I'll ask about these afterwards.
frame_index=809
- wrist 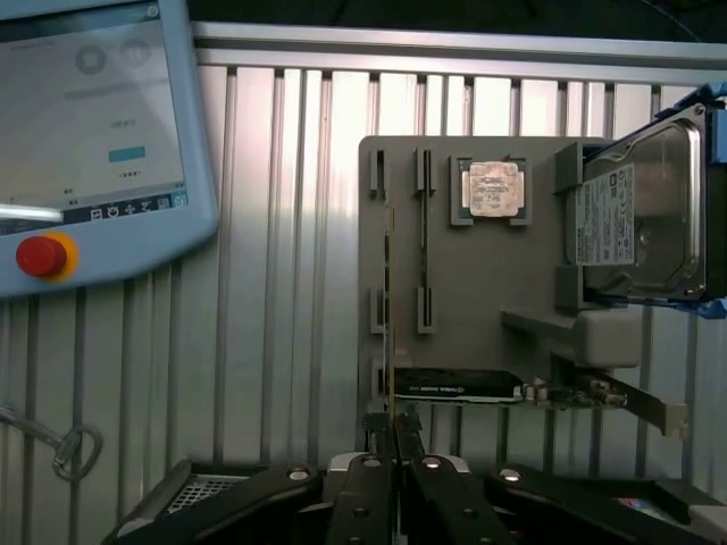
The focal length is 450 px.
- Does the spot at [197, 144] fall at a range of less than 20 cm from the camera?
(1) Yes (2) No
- 2
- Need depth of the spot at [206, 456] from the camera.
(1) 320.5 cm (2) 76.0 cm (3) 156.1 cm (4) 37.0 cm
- 4
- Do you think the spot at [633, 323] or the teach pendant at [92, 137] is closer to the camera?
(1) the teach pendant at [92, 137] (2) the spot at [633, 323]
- 2
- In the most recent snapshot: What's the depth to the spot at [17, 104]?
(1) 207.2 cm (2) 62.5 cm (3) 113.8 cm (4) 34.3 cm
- 4
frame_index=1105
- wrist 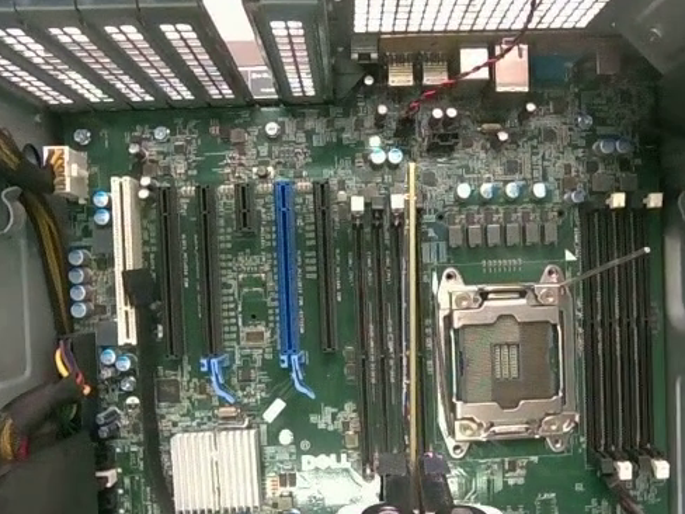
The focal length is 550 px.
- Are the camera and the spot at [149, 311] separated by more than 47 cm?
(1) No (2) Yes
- 1
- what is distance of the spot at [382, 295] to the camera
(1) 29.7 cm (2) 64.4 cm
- 1
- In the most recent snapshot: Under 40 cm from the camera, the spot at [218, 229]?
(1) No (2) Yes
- 2
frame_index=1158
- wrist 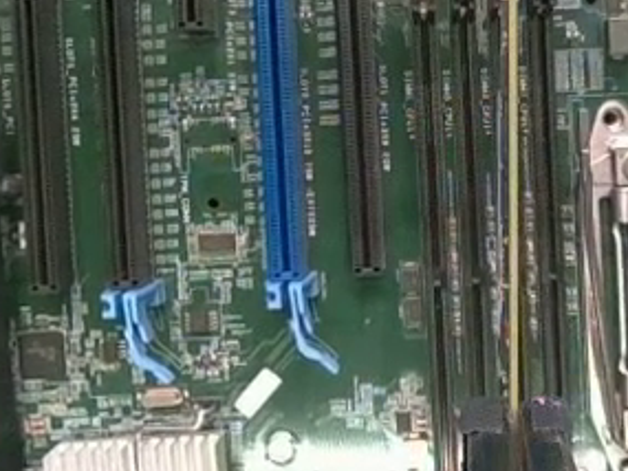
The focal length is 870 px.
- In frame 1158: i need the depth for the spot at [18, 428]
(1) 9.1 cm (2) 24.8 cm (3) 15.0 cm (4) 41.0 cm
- 2
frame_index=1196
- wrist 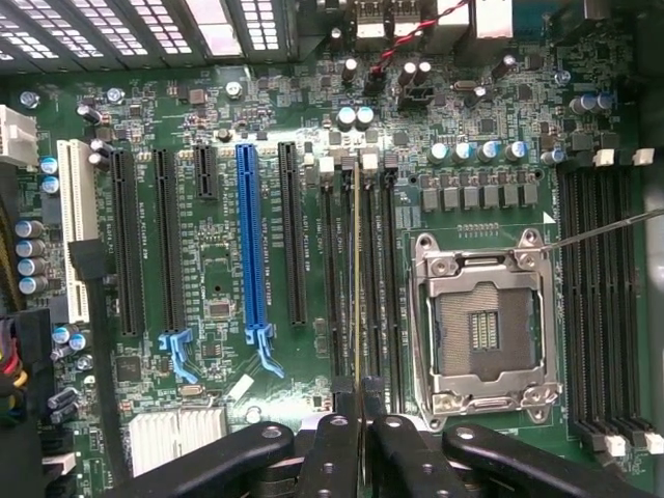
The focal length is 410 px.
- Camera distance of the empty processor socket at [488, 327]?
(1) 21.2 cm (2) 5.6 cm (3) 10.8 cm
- 1
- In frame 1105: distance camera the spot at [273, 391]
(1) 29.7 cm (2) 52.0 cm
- 1
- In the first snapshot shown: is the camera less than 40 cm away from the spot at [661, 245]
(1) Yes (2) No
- 1
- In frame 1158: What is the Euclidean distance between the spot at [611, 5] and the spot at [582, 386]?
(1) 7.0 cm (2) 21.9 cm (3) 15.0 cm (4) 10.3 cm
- 4
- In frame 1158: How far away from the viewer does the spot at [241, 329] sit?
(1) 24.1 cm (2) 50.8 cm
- 1
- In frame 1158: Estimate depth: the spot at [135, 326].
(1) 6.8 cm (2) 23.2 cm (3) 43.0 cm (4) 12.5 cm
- 2
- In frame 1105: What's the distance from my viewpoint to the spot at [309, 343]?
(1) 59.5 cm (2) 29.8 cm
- 2
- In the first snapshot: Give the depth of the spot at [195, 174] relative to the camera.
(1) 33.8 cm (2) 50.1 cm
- 1
